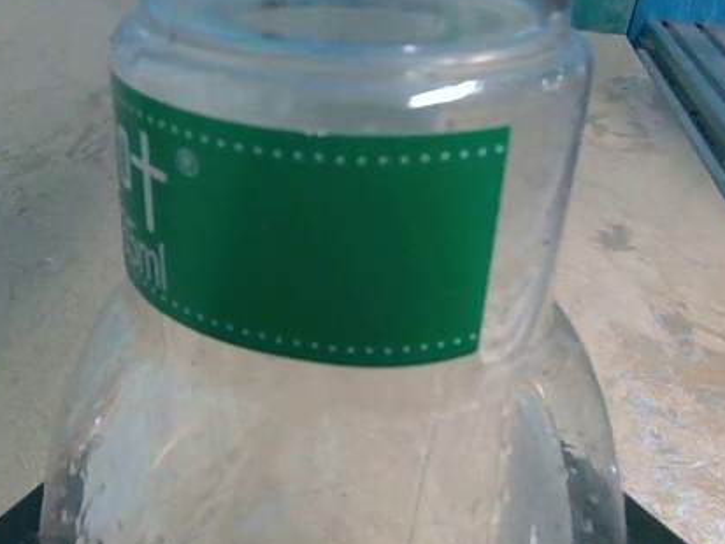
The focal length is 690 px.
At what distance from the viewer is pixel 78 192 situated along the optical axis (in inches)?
11.66

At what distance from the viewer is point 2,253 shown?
25.4 cm

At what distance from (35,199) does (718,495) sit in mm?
272

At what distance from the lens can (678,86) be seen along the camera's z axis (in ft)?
1.622

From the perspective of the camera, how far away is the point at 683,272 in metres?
0.282

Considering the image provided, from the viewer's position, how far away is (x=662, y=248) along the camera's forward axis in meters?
0.296

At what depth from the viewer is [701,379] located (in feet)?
0.757

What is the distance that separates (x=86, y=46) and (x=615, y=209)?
1.170ft

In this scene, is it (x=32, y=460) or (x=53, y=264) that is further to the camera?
(x=53, y=264)

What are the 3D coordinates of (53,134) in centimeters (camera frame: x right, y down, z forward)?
(-15.9, -7.1, 34.0)

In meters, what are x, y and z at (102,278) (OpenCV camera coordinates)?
(-0.096, 0.002, 0.247)

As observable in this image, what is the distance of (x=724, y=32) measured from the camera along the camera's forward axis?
1.922ft

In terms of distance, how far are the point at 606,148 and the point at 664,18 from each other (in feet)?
1.034

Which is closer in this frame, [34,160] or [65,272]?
[65,272]

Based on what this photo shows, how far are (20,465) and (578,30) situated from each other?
1.785 feet

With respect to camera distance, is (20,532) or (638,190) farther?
(638,190)

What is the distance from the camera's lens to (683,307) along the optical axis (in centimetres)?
26.2
